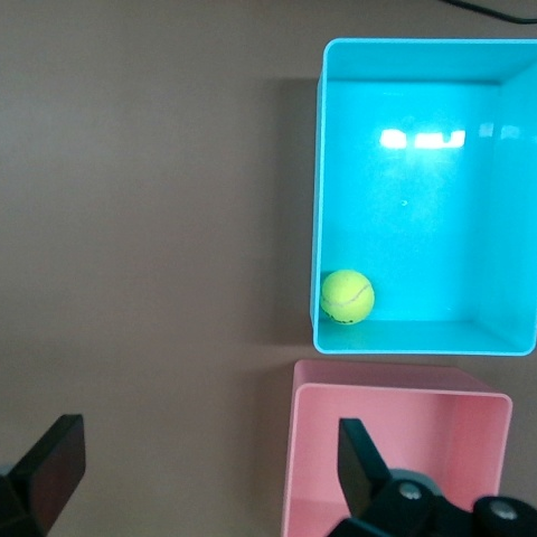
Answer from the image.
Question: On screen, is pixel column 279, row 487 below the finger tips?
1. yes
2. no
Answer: 1. yes

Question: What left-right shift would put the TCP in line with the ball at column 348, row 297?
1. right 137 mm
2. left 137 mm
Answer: 1. right 137 mm

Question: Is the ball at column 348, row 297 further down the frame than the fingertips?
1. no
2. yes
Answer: 1. no

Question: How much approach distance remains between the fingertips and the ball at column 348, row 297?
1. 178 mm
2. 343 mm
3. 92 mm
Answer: 2. 343 mm

